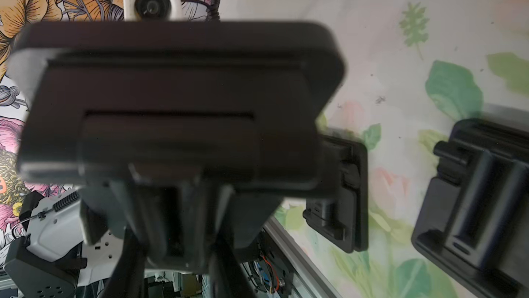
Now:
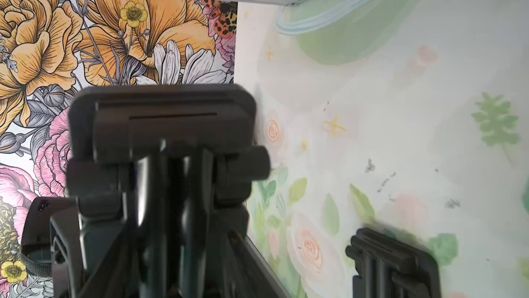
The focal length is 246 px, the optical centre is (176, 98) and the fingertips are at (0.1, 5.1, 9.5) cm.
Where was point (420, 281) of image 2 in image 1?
[352, 163]
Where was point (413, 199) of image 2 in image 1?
[354, 103]
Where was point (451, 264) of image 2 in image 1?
[376, 147]
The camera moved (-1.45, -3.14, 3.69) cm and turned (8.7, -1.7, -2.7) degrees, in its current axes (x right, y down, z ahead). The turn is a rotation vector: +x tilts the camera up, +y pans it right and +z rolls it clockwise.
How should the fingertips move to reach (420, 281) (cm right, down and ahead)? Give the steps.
Match in image 1: (352, 163)
Lens distortion: small, but non-square pixels can throw off triangulation
Estimated depth ≈ 21.2 cm
Right of the camera ≈ 21.1 cm
Down from the camera ≈ 14.6 cm
Offset = (right, down, depth) - fingertips = (21.1, 14.6, 21.2) - (0.1, 5.1, 9.5) = (21.0, 9.5, 11.7) cm
Would the fingertips close on that exact spot? no
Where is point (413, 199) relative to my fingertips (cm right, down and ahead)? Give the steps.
Match in image 1: (354, 103)
Lens distortion: small, but non-square pixels can throw off triangulation
Estimated depth ≈ 22.6 cm
Right of the camera ≈ 21.9 cm
Down from the camera ≈ 8.6 cm
Offset = (right, down, depth) - fingertips = (21.9, 8.6, 22.6) - (0.1, 5.1, 9.5) = (21.8, 3.5, 13.1) cm
Would the fingertips close on that exact spot? no
